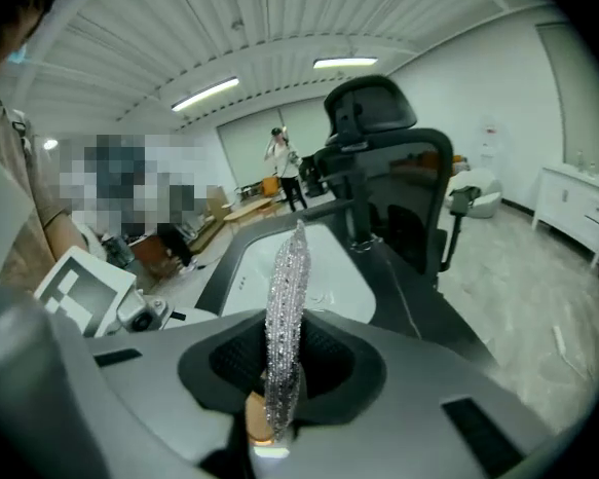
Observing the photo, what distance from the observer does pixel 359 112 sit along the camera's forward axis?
1.221ft

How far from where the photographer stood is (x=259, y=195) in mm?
4025

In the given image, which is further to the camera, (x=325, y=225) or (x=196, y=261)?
(x=196, y=261)

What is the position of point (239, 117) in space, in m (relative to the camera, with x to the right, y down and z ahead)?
(-1.460, -3.059, 3.100)

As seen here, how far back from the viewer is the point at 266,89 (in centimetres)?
272.1

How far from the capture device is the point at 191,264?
2188 millimetres

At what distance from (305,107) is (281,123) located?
0.777 meters

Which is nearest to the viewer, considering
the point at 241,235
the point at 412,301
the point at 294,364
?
the point at 294,364

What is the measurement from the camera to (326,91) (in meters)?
3.013

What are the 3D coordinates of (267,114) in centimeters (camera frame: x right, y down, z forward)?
(-77.1, -317.2, 322.5)

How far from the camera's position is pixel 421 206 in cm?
43.8

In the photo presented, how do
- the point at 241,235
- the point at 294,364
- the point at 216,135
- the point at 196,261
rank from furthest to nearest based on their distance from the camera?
the point at 216,135, the point at 196,261, the point at 241,235, the point at 294,364

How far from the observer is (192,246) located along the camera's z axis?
256.9 centimetres

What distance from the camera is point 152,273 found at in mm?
1882

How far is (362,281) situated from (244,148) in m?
4.359

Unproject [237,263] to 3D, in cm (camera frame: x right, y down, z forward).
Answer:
(-18.6, 7.4, 44.7)

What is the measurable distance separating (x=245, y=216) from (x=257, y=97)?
10.468ft

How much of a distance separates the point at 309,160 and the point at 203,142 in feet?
9.253

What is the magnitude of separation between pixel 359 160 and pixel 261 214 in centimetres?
222.5

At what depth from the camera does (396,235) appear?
0.598 m

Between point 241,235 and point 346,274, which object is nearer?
point 346,274

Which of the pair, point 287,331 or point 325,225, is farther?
point 325,225

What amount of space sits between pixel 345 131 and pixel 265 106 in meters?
4.076
